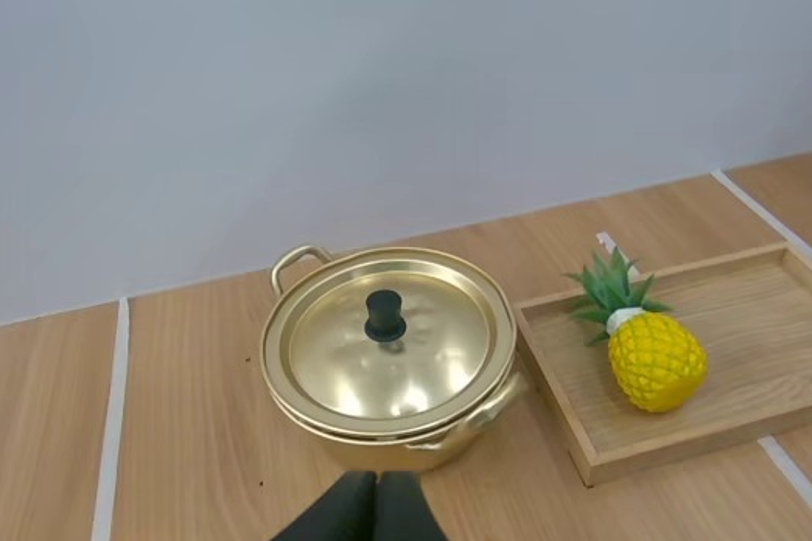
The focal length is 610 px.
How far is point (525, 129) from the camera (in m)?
0.552
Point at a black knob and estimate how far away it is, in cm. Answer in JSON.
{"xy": [386, 314], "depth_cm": 37.9}
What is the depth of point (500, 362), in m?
0.378
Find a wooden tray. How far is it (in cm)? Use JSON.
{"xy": [783, 339], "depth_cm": 46.7}
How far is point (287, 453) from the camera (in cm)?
43.0
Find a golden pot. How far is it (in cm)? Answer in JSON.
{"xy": [389, 362], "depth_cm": 38.2}
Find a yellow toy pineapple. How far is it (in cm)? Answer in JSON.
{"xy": [651, 353], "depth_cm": 39.4}
